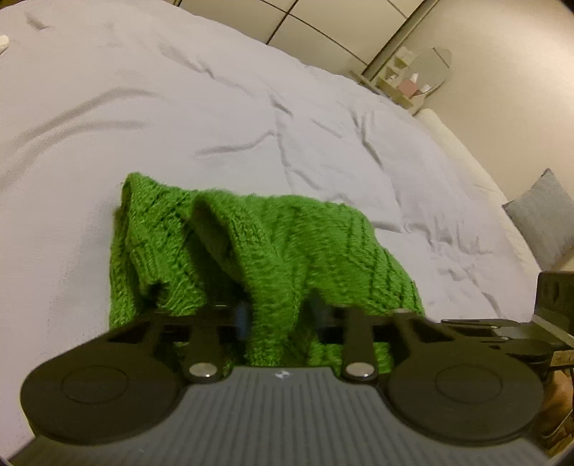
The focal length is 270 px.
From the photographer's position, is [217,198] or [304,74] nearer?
[217,198]

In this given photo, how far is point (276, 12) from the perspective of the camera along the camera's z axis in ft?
4.95

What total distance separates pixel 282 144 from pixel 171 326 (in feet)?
1.30

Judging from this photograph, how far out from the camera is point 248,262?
5.03 inches

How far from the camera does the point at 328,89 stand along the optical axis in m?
0.89

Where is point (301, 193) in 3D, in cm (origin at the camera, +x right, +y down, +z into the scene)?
(2.6, -4.9, 37.5)

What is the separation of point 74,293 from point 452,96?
2022 millimetres

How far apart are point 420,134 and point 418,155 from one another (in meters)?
0.22

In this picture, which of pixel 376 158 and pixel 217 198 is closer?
pixel 217 198

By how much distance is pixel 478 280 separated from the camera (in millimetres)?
595

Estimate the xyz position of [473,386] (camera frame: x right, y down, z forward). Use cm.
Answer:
(4.6, 3.8, 4.3)

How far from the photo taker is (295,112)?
549 mm

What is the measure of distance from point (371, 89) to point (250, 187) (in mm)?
1793

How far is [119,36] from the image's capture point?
1.039 ft

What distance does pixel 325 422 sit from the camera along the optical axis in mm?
43

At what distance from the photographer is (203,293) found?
5.39 inches

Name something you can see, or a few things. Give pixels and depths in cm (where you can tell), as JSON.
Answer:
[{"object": "grey pillow", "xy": [545, 219]}, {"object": "creased pale grey sheet", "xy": [179, 118], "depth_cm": 31.0}]
